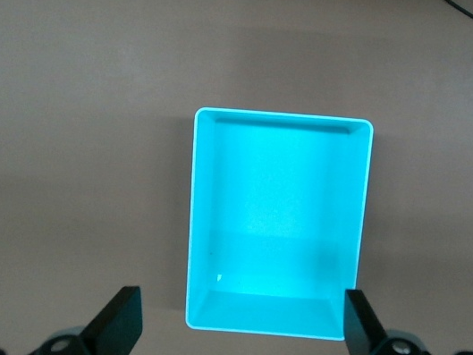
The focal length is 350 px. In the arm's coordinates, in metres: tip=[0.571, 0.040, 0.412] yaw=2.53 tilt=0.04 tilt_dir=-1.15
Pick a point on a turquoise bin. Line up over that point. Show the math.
Turquoise bin: pixel (279, 181)
Going straight down, the gripper lands at: (268, 182)
Offset right in the picture ~ 0.018 m
Offset up in the picture ~ 0.000 m
Picture right, in the arm's axes = (cos(yaw), sin(yaw)) = (cos(2.53), sin(2.53)) = (-0.819, 0.574)
Picture up, in the arm's axes = (-sin(yaw), cos(yaw)) = (-0.574, -0.819)
Move = offset right * picture right + offset up * picture up = 0.018 * (-0.819, 0.574) + 0.000 * (-0.574, -0.819) = (-0.015, 0.010) m
Target = tip + move = (0.571, 0.040) + (-0.015, 0.010) = (0.556, 0.050) m
Length of the move = sqrt((-0.015)**2 + 0.010**2) = 0.018 m
Already lined up (within 0.02 m)? 0.018 < 0.02, so yes
